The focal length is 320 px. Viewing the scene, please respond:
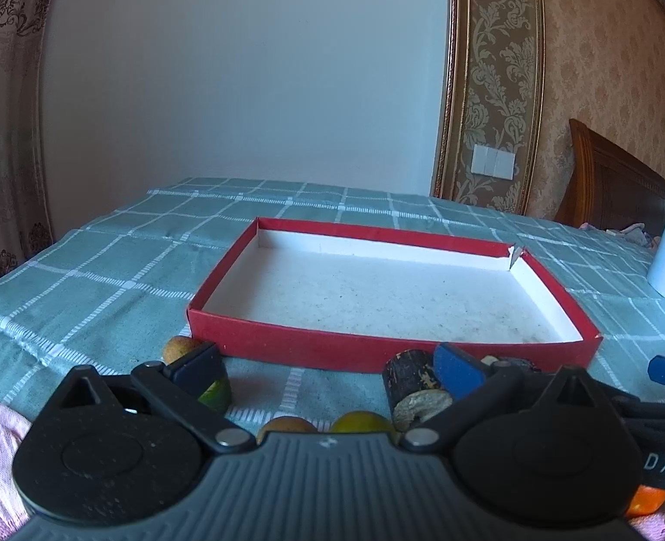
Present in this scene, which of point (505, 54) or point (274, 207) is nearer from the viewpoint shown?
point (274, 207)

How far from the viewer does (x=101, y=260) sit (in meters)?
0.300

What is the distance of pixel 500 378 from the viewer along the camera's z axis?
0.282 ft

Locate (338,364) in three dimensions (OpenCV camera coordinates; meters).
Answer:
(0.004, 0.059, 0.197)

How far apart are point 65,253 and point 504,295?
1.734ft

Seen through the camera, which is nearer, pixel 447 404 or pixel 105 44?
pixel 447 404

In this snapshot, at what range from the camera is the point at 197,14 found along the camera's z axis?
625mm

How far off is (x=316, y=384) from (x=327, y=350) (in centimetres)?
2.4

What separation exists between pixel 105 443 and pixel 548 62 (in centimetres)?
139.0

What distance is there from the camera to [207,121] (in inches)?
30.44

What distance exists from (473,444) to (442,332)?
0.203 metres

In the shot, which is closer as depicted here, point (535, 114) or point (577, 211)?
point (535, 114)

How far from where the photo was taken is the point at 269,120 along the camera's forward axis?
2.627 feet

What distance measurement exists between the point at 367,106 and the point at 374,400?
2.709ft

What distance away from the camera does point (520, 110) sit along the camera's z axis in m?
0.828

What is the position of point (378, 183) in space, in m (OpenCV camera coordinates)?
(0.134, -0.253, 0.912)

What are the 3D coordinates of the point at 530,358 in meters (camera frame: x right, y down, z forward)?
(0.138, 0.061, 0.190)

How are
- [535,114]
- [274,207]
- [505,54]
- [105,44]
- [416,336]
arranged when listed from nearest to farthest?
[416,336]
[274,207]
[105,44]
[505,54]
[535,114]

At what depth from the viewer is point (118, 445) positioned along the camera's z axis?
48mm

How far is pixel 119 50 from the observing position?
0.610 m

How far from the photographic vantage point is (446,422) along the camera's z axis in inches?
2.61

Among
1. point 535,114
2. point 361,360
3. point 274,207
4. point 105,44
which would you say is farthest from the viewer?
point 535,114

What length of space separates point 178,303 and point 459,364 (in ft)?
0.746
